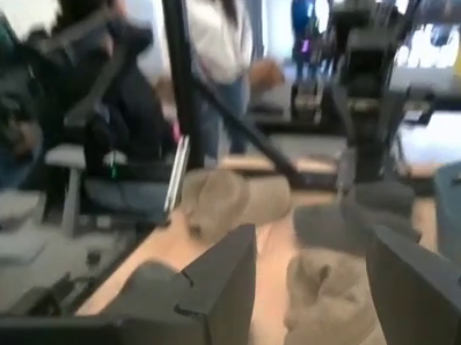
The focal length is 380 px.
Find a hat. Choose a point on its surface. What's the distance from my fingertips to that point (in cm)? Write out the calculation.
Where the fingertips would meet: at (316, 240), depth ≈ 10.9 cm
Hat: at (227, 202), depth ≈ 62.5 cm
Forward = object depth - fingertip depth = 62.5 - 10.9 = 51.6 cm
Right of the fingertips ≈ -9.7 cm
Down from the fingertips ≈ 2.5 cm
Total distance = √(forward² + right² + down²) = √(51.6² + (-9.7)² + 2.5²) = 52.6 cm
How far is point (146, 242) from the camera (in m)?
0.613
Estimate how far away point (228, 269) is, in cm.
7.4
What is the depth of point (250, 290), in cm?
9.2
